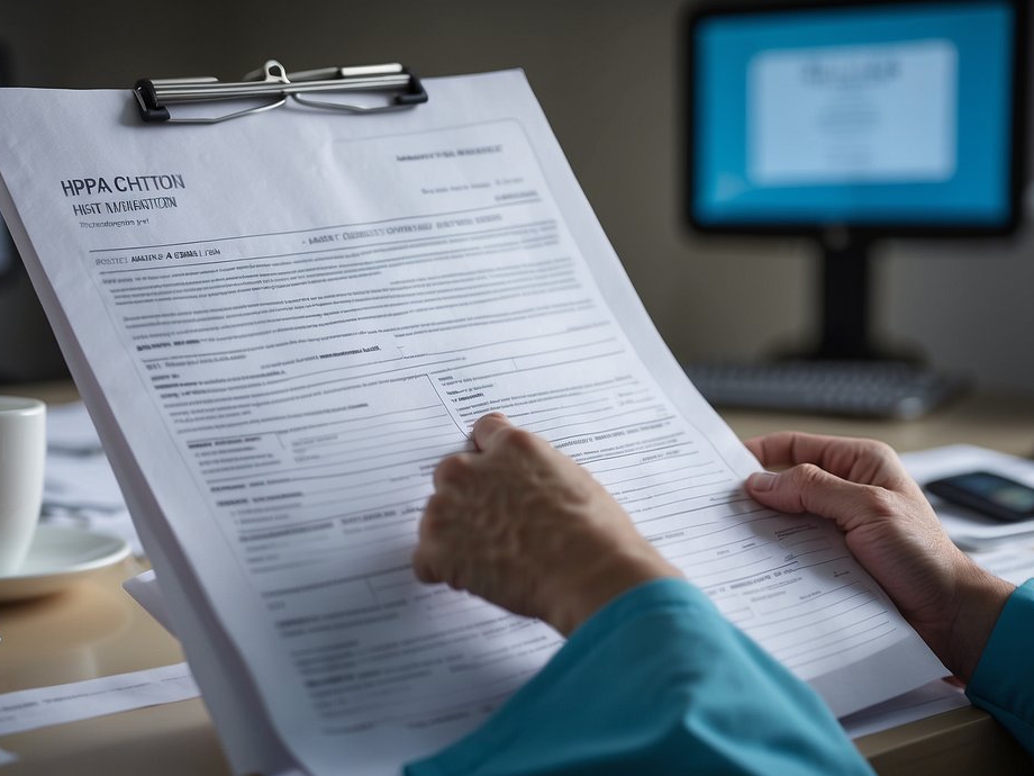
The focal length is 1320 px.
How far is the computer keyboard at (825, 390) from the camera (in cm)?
140.0
